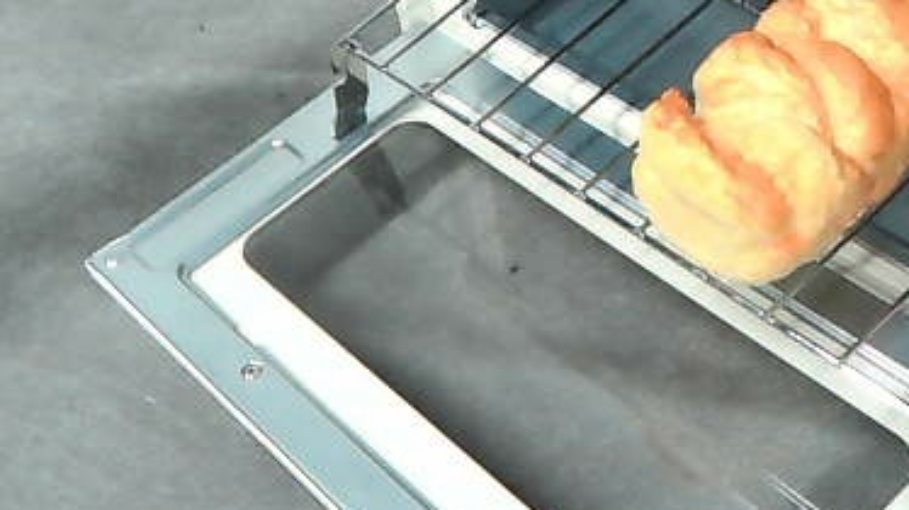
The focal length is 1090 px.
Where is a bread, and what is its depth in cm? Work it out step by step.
Location: (822, 103)
Opposite edges: (753, 27), (895, 187)
Apparent size = √((895 - 753)² + (187 - 27)²) = 214 px
Physical size ≈ 5.7 cm
Depth = focal length · physical size / apparent size = 1090 · 5.7 / 214 = 29.0 cm
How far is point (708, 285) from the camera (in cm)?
34.9
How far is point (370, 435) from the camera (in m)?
0.34
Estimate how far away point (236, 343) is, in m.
0.36
